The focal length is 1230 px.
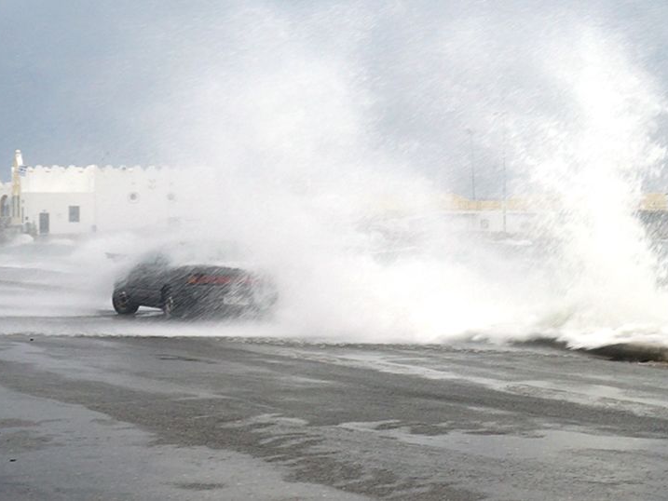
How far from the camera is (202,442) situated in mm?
8556

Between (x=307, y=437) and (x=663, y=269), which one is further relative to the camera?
(x=663, y=269)

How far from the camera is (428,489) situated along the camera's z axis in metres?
6.97

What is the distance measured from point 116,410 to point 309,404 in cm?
163

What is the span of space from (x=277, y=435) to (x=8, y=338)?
9516mm

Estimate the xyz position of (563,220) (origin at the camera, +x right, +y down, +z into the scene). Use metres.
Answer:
(4.06, -0.54, 21.85)

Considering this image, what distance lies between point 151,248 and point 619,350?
10.3 m

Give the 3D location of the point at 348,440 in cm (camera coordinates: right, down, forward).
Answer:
(10, 134, 865)

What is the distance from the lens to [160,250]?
22.8 meters

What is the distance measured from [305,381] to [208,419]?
2775 millimetres

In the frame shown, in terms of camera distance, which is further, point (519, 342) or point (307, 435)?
point (519, 342)

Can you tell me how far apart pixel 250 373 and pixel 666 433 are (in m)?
5.15

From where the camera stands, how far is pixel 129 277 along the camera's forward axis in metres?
23.2

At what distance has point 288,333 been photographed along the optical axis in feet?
62.2

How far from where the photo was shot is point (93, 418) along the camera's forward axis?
31.8 feet

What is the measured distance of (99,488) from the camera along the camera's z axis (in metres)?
7.05

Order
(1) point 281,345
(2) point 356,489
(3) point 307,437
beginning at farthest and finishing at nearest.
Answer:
(1) point 281,345 → (3) point 307,437 → (2) point 356,489

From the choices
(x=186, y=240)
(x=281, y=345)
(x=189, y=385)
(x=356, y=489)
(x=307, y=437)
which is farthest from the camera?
(x=186, y=240)

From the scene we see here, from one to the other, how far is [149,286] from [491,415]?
13.4 m

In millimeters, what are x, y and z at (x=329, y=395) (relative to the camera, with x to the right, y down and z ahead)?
(-42, 1319, 11227)

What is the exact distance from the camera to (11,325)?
19963 mm

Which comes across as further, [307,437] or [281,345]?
[281,345]

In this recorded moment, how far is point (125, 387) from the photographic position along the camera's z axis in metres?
11.7
